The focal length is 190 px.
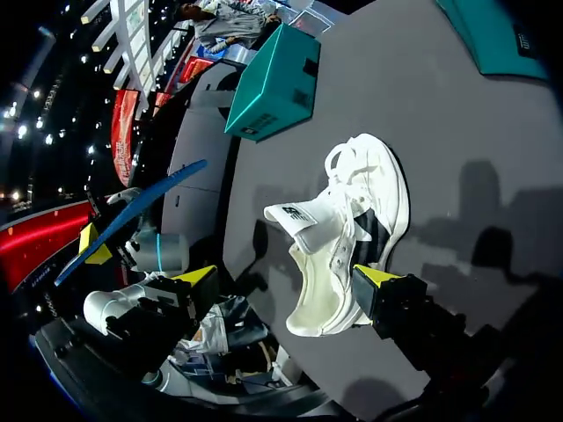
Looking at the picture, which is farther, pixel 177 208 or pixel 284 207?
pixel 177 208

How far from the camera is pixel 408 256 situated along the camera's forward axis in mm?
200

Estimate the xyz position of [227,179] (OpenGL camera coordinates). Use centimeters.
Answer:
(-85.2, 32.9, -261.3)

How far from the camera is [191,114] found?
7.268ft

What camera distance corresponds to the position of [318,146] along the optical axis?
394 mm

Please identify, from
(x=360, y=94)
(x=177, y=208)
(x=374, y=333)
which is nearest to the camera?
(x=374, y=333)

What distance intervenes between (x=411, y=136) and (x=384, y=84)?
12.0cm

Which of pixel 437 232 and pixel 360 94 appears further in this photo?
pixel 360 94

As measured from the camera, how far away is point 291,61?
1.237ft

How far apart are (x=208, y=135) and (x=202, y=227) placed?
1.312 meters

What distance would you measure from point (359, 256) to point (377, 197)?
72 mm

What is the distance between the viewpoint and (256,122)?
1.708 ft

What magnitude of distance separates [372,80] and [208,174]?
2524 mm

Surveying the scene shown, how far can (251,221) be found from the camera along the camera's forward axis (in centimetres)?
67.3

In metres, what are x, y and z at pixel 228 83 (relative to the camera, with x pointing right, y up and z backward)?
(-0.901, 1.851, -2.391)

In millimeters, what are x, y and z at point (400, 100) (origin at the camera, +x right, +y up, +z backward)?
(183, 162, -223)

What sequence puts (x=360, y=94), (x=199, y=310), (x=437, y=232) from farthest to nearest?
(x=360, y=94), (x=437, y=232), (x=199, y=310)

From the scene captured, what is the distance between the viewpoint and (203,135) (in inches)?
92.67

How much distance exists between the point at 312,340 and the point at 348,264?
10.61 inches

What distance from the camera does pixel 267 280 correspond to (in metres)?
0.514

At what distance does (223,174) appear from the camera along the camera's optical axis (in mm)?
2565

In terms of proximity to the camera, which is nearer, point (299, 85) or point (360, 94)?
point (360, 94)

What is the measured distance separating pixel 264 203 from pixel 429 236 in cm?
48.7
